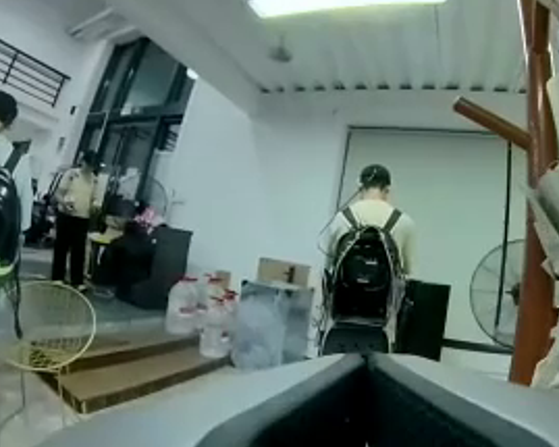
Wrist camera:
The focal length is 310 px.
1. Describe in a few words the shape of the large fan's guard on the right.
Round, like a disc
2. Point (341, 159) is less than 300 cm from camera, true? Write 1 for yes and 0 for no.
0
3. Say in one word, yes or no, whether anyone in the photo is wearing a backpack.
Yes
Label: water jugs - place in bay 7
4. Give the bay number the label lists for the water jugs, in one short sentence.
The water jugs go in bay 7.
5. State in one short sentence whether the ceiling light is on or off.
The ceiling light is on.
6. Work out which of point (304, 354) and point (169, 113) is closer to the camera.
point (304, 354)
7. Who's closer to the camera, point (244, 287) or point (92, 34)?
point (244, 287)
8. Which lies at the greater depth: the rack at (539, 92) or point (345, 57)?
point (345, 57)
